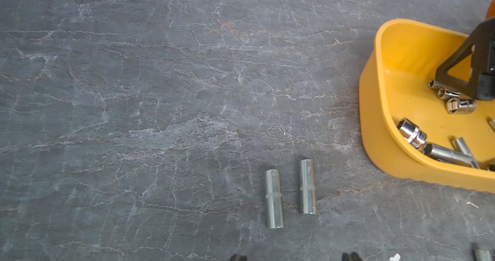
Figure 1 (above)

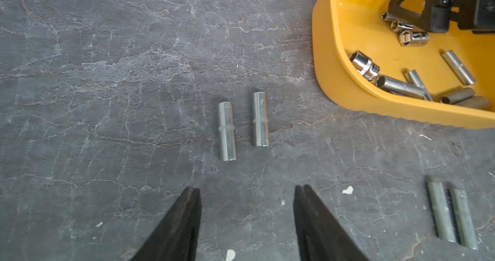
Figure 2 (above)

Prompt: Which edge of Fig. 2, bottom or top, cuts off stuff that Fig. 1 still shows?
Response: top

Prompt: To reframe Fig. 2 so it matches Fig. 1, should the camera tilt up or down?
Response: up

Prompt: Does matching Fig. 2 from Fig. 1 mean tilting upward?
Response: no

